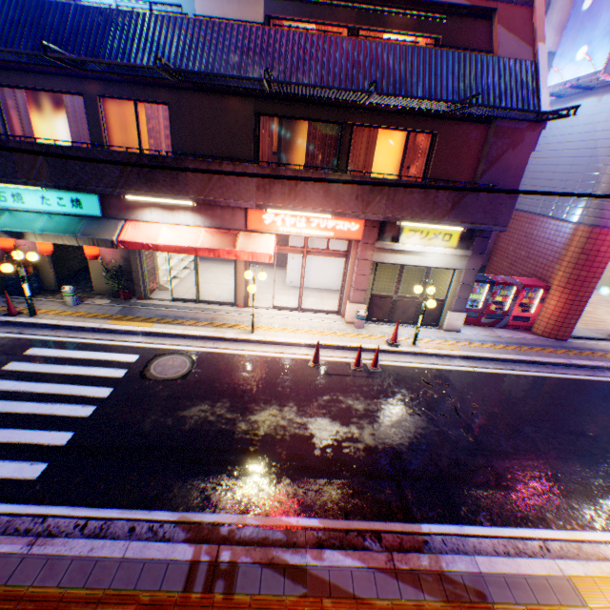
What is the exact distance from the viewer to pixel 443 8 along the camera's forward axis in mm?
9242

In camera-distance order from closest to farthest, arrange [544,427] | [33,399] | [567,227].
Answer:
[33,399] < [544,427] < [567,227]

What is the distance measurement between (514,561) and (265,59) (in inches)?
481

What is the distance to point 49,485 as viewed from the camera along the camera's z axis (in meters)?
5.60

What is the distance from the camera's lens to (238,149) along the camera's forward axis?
32.6 feet

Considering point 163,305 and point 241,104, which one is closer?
point 241,104

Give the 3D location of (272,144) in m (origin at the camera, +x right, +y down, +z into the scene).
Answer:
(-1.10, -5.37, 10.20)

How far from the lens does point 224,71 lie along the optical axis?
26.7 ft

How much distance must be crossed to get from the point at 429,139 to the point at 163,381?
11228 mm

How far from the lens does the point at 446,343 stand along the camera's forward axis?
449 inches

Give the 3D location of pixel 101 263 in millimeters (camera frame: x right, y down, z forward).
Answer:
(-7970, -1624, 11945)

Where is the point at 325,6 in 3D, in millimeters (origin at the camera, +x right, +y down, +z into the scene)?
(659, -9613, 9812)

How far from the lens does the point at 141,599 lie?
13.6 ft

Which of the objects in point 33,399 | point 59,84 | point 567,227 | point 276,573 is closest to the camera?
point 276,573

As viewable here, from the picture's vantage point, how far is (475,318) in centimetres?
1280

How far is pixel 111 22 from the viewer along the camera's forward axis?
8.19m

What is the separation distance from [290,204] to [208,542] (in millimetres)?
8328

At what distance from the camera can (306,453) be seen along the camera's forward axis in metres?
6.75

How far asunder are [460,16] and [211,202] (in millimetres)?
10217

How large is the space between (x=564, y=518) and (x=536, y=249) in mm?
10816

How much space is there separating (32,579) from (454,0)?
16.0m

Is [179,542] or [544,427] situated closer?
[179,542]

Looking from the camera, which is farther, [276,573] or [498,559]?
[498,559]
